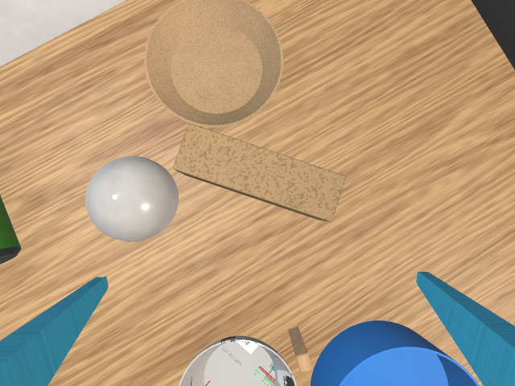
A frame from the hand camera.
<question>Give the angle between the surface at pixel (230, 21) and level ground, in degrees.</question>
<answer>46</answer>
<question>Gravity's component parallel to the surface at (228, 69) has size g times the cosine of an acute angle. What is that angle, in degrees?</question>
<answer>90</answer>
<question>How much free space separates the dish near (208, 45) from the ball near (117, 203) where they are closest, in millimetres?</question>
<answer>47</answer>
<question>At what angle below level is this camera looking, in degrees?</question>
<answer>87</answer>
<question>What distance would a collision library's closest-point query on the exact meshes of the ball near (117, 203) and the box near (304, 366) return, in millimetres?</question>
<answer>149</answer>
